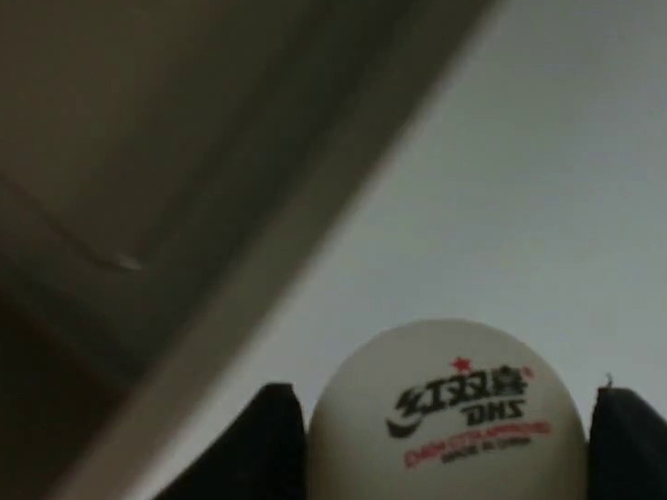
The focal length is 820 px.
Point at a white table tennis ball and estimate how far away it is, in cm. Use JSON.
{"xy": [446, 469], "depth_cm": 9.4}
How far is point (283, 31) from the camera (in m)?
0.285
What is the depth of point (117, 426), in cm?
19.7
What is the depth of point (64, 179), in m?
0.288
